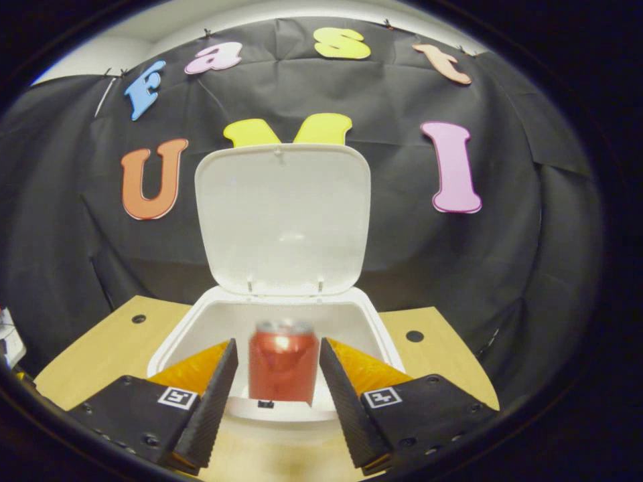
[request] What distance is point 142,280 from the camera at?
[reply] 60.5 centimetres.
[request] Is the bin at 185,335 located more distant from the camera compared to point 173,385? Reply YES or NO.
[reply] YES.
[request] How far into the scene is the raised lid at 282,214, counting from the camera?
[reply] Estimated at 23.0 centimetres.
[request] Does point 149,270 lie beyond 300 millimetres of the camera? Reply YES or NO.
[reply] YES.
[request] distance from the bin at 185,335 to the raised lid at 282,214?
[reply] roughly 17.6 centimetres
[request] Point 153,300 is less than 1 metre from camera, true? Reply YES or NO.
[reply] YES.
